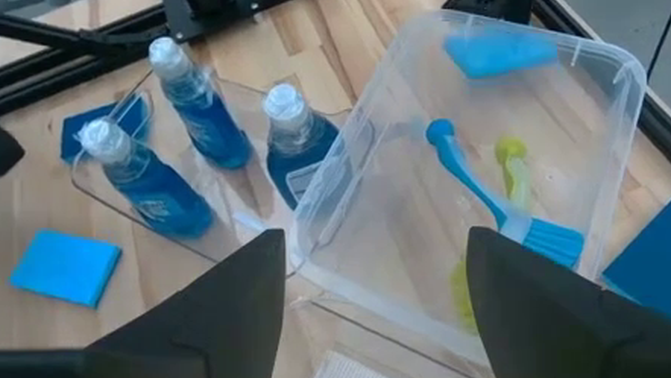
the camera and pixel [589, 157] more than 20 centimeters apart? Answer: yes
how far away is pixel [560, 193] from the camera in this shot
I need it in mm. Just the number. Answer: 475
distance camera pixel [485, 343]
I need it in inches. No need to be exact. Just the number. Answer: 4
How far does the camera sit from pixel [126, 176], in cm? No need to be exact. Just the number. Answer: 42
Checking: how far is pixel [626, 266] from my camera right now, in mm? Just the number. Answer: 424
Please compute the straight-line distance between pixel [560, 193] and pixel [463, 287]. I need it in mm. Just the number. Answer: 224
